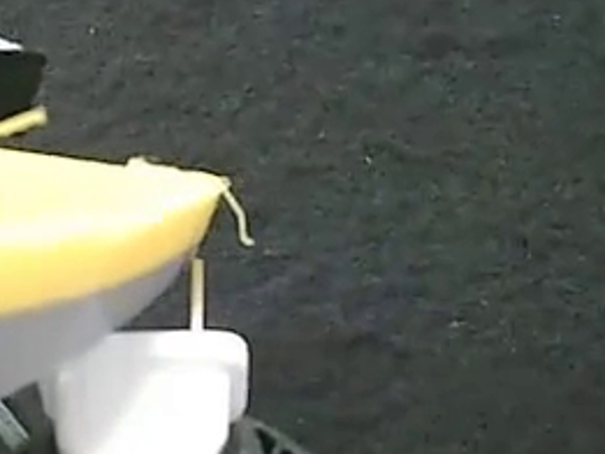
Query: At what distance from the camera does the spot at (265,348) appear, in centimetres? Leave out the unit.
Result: 21
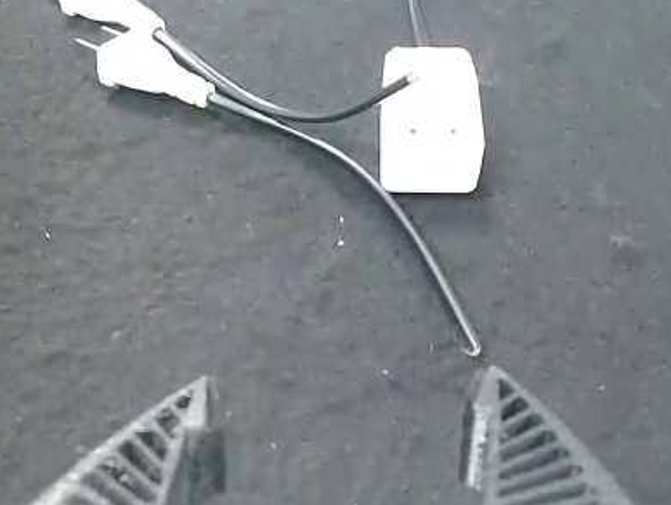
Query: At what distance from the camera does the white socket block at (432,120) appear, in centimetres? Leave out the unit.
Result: 24
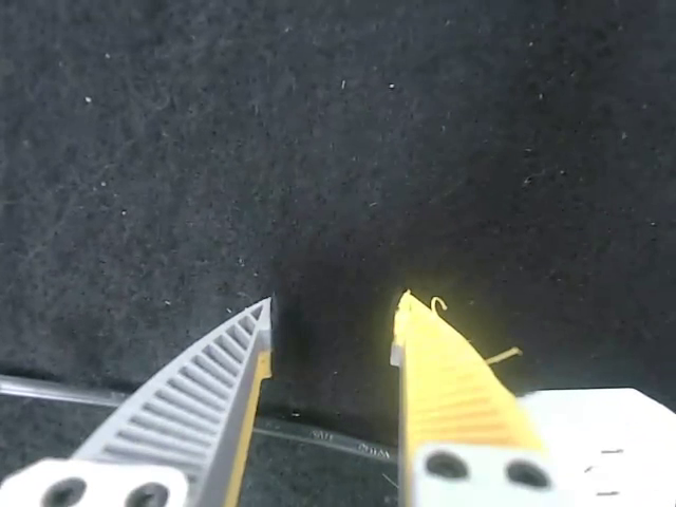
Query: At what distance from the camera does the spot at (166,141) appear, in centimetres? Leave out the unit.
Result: 12
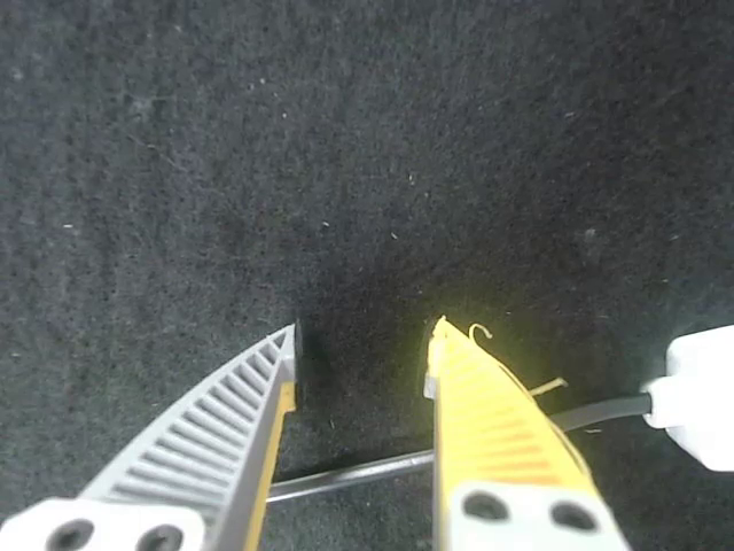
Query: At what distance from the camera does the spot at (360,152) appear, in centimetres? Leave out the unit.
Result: 12
